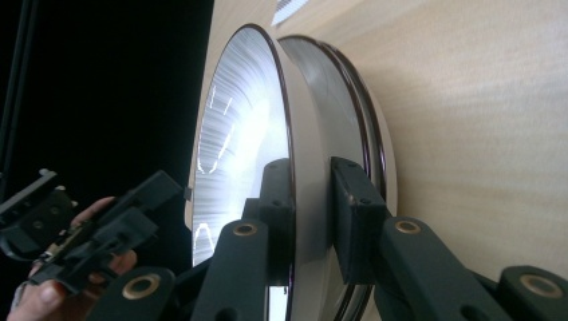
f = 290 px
**Question:** Not the pixel distance, the real one: how far is the spot at pixel [86, 260] from the top plate near [241, 134]? No need to be exact. Don't use digits.
**Answer:** fourteen centimetres

**Question:** Not the pixel distance, the real one: how far is the spot at pixel [490, 162] from the spot at pixel [142, 134]? No need to be exact. Don't use digits.
**Answer:** one hundred thirty-five centimetres

**Question:** Not the pixel distance, the real one: how far is the spot at pixel [460, 63] from the spot at pixel [268, 95]? No need to be exact. Don't use digits.
**Answer:** eleven centimetres

**Question:** Is the distance from the camera to the spot at pixel [490, 162] smaller than the distance from the camera to the spot at pixel [268, 95]?
**Answer:** yes

